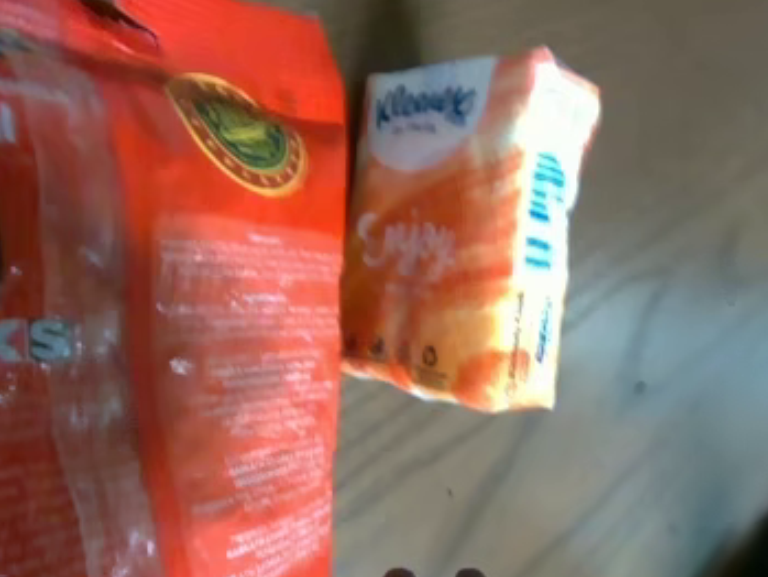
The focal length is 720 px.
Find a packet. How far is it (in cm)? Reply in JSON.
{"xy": [480, 122], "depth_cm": 14.7}
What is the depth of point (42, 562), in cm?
9.6
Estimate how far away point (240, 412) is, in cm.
12.3
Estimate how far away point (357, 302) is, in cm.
17.0
